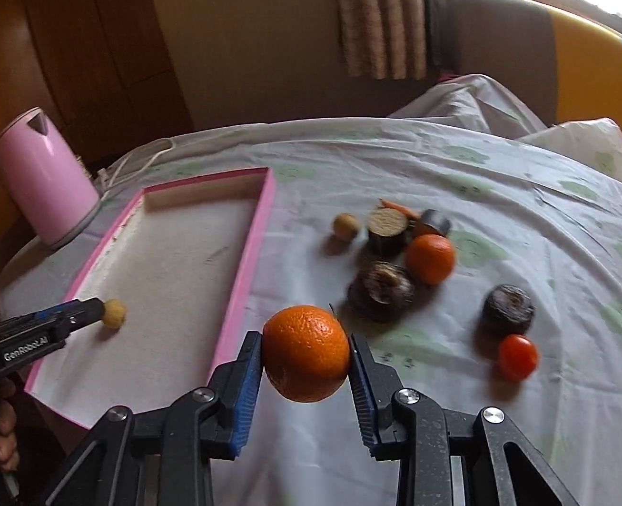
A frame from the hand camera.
z offset the point at (194, 61) from the tomato @ (517, 358)	1175 mm
z offset the tray @ (182, 254) from the cut dark cylinder @ (386, 224)	40 mm
z offset the small tan ball @ (347, 227) from the point at (229, 374)	167 mm
z offset the point at (346, 165) from the point at (364, 250)	109 mm
z offset the point at (368, 63) from the point at (271, 255)	649 mm
viewer distance to the point at (390, 238)	231 mm
measured distance the cut dark cylinder @ (386, 224) to the tomato @ (517, 358)	147 mm
